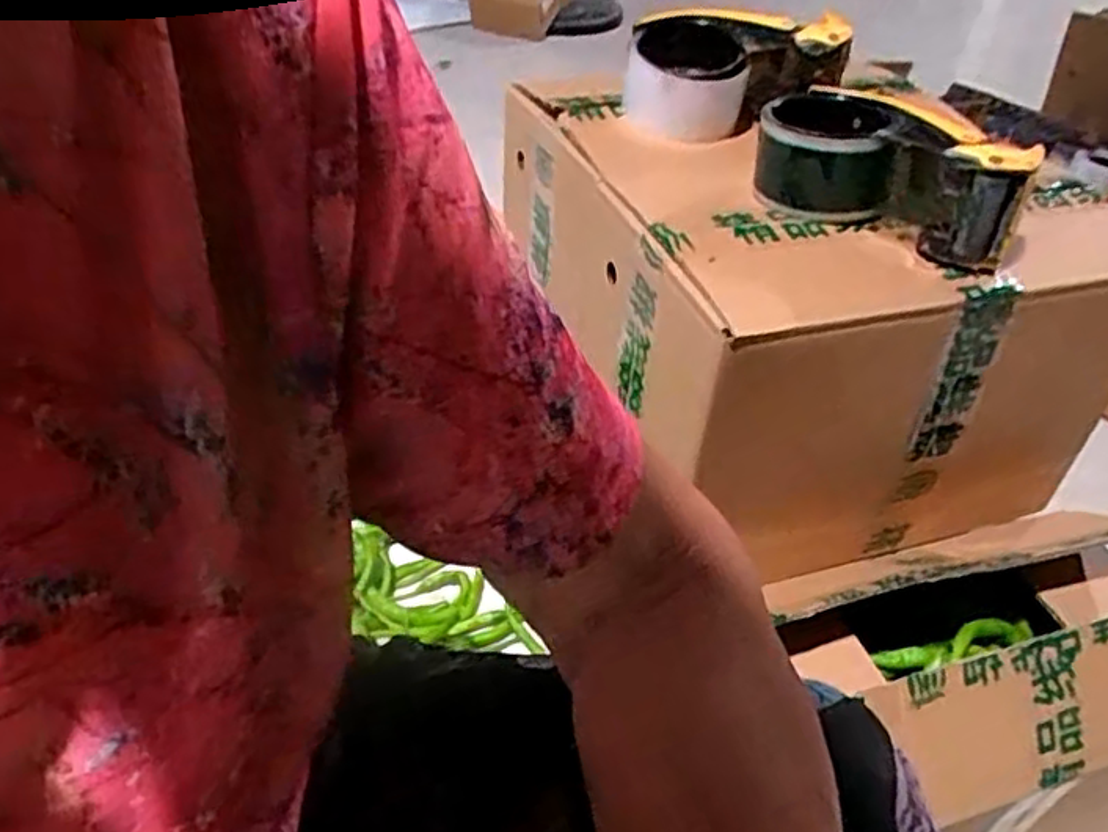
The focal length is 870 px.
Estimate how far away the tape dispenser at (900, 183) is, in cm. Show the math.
Edge pixels: (759, 124), (1019, 214)
Actual span ≈ 17.0 cm
Apparent span = √((1019 − 759)² + (214 − 124)²) = 275 px
Distance from the camera = focal length × actual span ÷ apparent span = 870 × 17.0 ÷ 275 = 53.8 cm
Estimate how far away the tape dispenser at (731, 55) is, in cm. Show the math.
Edge pixels: (626, 72), (844, 72)
Actual span ≈ 16.9 cm
Apparent span = 844 − 626 = 218 px
Distance from the camera = focal length × actual span ÷ apparent span = 870 × 16.9 ÷ 218 = 67.4 cm
